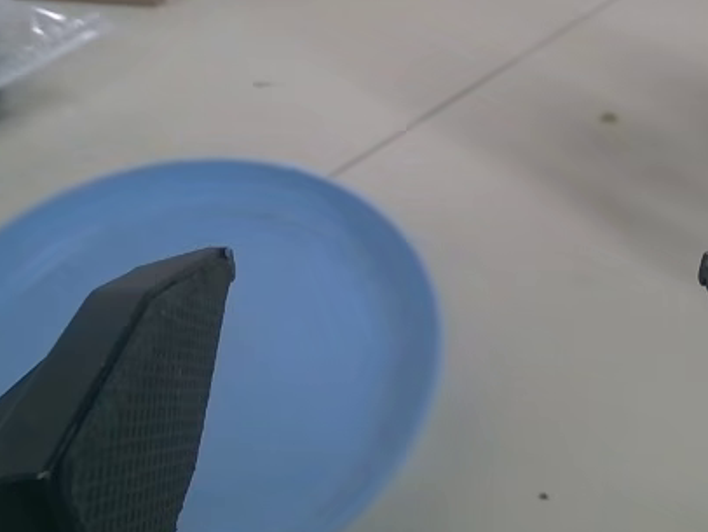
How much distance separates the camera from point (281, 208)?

Approximately 32.1 cm

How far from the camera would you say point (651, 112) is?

Approximately 39.2 cm

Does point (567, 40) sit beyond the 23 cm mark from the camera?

Yes

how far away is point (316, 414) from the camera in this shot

Approximately 25.1 cm

